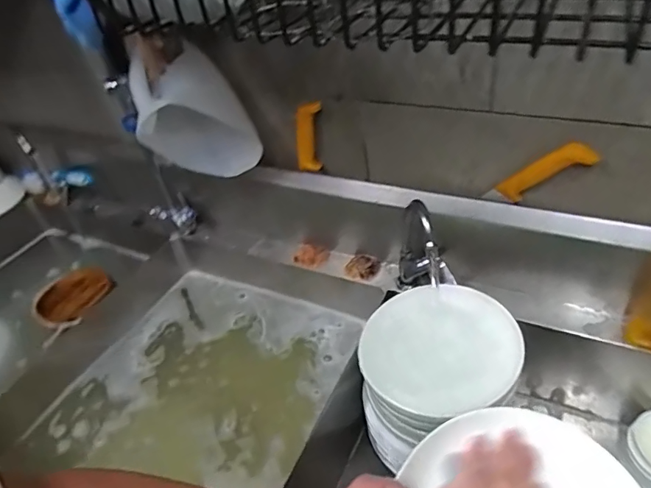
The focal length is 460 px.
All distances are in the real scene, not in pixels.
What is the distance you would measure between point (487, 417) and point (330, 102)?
0.555m

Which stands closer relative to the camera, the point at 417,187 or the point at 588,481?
the point at 588,481

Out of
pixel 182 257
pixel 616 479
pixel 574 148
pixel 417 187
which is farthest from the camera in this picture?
pixel 182 257

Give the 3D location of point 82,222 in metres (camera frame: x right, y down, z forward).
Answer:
(-0.683, -0.060, 1.352)

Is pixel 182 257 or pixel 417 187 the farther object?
pixel 182 257

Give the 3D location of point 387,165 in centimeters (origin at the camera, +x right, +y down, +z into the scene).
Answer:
(11.2, -13.9, 82.1)

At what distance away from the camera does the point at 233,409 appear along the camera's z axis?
82.0 centimetres

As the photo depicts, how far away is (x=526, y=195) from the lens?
694 millimetres

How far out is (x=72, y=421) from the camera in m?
0.860

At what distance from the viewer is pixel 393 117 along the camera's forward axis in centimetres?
75.8

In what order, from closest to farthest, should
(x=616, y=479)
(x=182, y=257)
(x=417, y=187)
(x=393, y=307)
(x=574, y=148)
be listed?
(x=616, y=479), (x=574, y=148), (x=393, y=307), (x=417, y=187), (x=182, y=257)

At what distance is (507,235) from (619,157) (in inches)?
7.93

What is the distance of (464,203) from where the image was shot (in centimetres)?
74.3

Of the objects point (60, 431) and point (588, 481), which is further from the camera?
point (60, 431)

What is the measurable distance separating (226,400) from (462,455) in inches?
20.42

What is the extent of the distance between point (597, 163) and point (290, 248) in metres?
0.573

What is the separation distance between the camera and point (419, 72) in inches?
27.32

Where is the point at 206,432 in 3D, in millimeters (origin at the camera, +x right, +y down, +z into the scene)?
(-199, 318, 793)

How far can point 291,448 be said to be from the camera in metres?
0.770

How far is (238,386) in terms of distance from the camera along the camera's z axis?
0.868m

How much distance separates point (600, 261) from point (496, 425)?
388 mm

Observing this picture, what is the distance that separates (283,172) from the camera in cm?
89.9

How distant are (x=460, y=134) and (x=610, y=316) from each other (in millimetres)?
387
